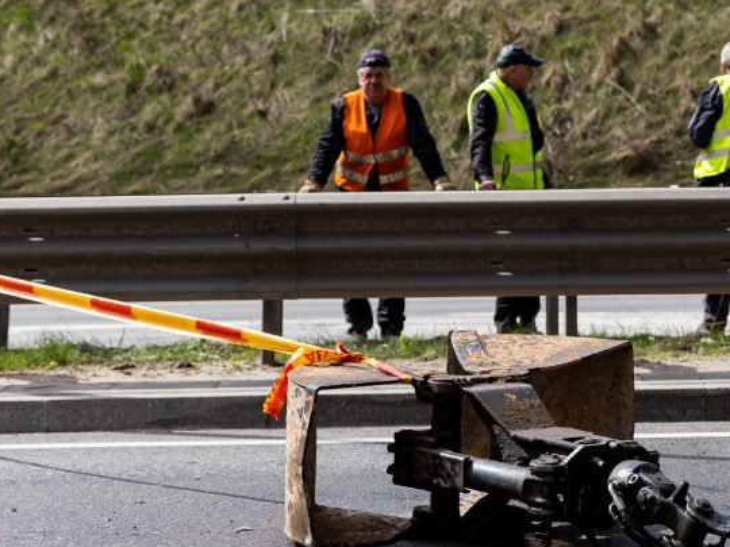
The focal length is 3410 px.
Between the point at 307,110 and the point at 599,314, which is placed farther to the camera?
the point at 307,110

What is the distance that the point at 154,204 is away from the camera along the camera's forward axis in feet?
53.9

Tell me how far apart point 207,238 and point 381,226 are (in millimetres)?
850

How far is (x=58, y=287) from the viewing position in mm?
16483

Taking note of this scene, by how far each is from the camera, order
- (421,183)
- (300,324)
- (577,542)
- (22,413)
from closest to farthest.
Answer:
1. (577,542)
2. (22,413)
3. (300,324)
4. (421,183)

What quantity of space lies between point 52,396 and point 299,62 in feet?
91.6

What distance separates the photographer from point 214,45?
144ft

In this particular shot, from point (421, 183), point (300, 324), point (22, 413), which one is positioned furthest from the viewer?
point (421, 183)

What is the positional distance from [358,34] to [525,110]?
73.2ft

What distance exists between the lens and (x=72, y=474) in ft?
43.1

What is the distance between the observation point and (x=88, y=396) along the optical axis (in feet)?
50.3

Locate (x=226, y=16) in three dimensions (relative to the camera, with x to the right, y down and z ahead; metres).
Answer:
(-1.81, -3.35, 44.51)

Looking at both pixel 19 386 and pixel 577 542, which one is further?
pixel 19 386

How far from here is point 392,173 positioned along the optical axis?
21.5 metres

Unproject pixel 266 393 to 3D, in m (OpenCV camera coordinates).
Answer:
(-0.44, 0.54, 15.32)

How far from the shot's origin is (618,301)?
27.1 metres

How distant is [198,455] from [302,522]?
129 inches

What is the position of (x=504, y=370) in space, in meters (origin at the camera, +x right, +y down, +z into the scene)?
(0.46, 0.32, 11.22)

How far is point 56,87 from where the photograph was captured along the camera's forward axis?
141 feet

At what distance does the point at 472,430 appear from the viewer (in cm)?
1071

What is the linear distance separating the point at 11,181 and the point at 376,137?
19110mm

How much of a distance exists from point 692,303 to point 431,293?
10.5 m
